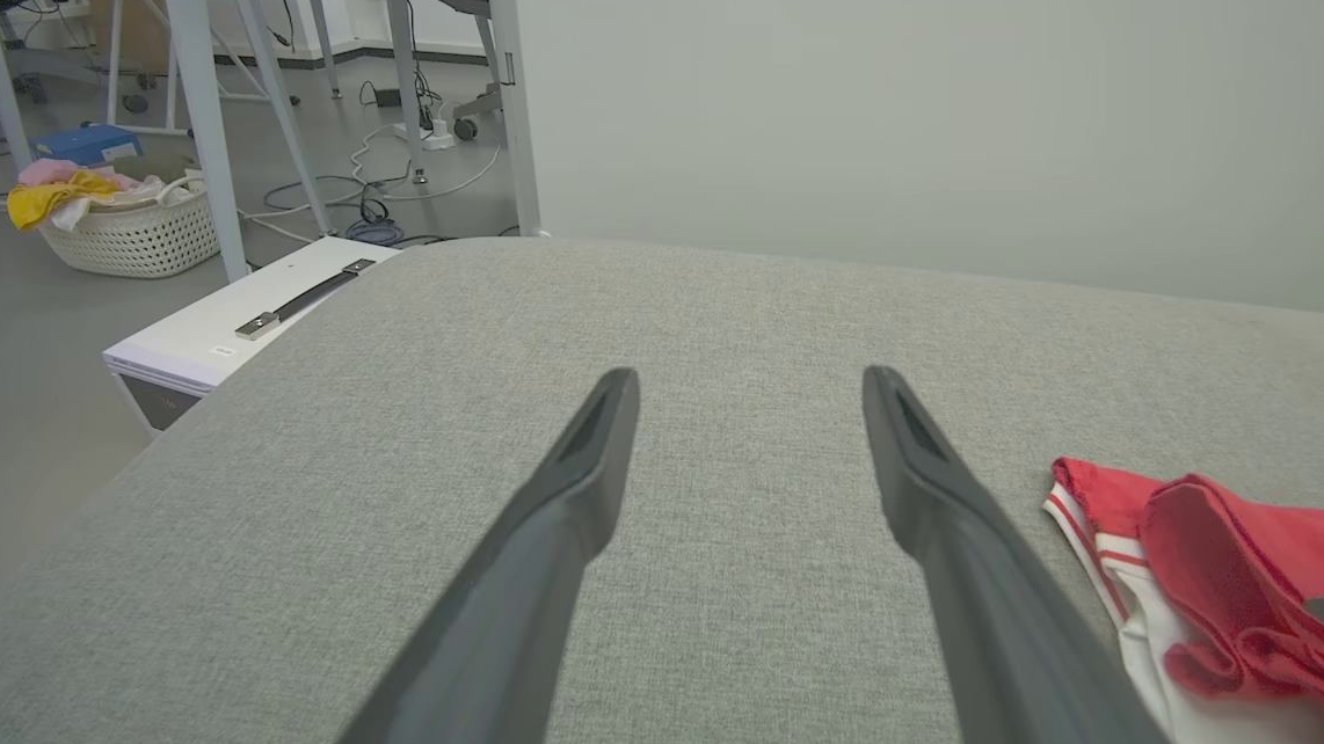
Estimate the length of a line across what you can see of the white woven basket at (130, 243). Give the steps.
Actual size ~ 13.0 cm
Opposite edges: (120, 208), (140, 277)
Apparent size = sqrt((140 - 120)**2 + (277 - 208)**2) = 72 px
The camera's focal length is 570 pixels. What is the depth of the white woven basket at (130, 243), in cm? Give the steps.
Depth = focal length * actual size / apparent size = 570 * 13.0 / 72 = 102.9 cm
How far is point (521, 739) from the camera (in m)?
0.061
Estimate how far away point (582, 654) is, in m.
0.201
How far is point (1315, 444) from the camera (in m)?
0.307
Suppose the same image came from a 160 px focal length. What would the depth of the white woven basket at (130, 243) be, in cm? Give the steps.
Depth = focal length * actual size / apparent size = 160 * 13.0 / 72 = 28.9 cm
